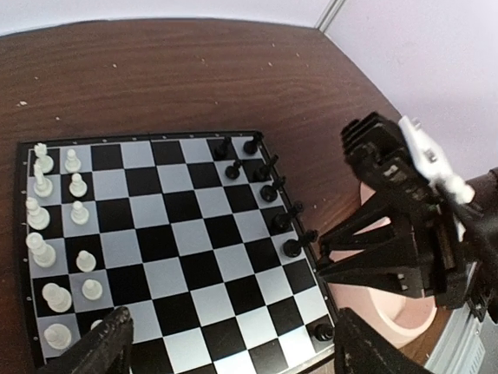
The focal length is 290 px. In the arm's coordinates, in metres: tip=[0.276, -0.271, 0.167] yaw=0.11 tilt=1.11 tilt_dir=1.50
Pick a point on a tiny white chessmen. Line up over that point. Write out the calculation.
Tiny white chessmen: pixel (43, 252)
Spot straight below the gripper: (171, 345)
Offset right in the picture ≈ -0.107 m
Offset up in the picture ≈ 0.047 m
Picture right, in the arm's axes = (cos(yaw), sin(yaw)) = (cos(0.11), sin(0.11)) = (0.994, 0.110)
Picture up, in the arm's axes = (-sin(yaw), cos(yaw)) = (-0.110, 0.994)
Move = offset right · picture right + offset up · picture up = -0.107 · (0.994, 0.110) + 0.047 · (-0.110, 0.994) = (-0.112, 0.035) m
Goal = tip + move = (0.276, -0.271) + (-0.112, 0.035) = (0.164, -0.236) m
Distance to move = √((-0.112)² + 0.035²) = 0.117 m
Lined up already (within 0.02 m)? 0.117 ≥ 0.02, so no
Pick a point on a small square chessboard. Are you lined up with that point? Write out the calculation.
Small square chessboard: pixel (182, 239)
Spot straight below the gripper: (171, 345)
Offset right in the picture ≈ 0.000 m
Offset up in the picture ≈ 0.094 m
Picture right, in the arm's axes = (cos(yaw), sin(yaw)) = (cos(0.11), sin(0.11)) = (0.994, 0.110)
Picture up, in the arm's axes = (-sin(yaw), cos(yaw)) = (-0.110, 0.994)
Move = offset right · picture right + offset up · picture up = 0.000 · (0.994, 0.110) + 0.094 · (-0.110, 0.994) = (-0.010, 0.093) m
Goal = tip + move = (0.276, -0.271) + (-0.010, 0.093) = (0.266, -0.178) m
Distance to move = √((-0.010)² + 0.093²) = 0.094 m
Lined up (within 0.02 m)? 0.094 ≥ 0.02, so no
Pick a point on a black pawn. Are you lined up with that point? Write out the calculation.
Black pawn: pixel (269, 191)
Spot straight below the gripper: (171, 345)
Offset right in the picture ≈ 0.085 m
Offset up in the picture ≈ 0.161 m
Picture right, in the arm's axes = (cos(yaw), sin(yaw)) = (cos(0.11), sin(0.11)) = (0.994, 0.110)
Picture up, in the arm's axes = (-sin(yaw), cos(yaw)) = (-0.110, 0.994)
Move = offset right · picture right + offset up · picture up = 0.085 · (0.994, 0.110) + 0.161 · (-0.110, 0.994) = (0.067, 0.169) m
Goal = tip + move = (0.276, -0.271) + (0.067, 0.169) = (0.343, -0.102) m
Distance to move = √(0.067² + 0.169²) = 0.182 m
Lined up (within 0.02 m)? 0.182 ≥ 0.02, so no
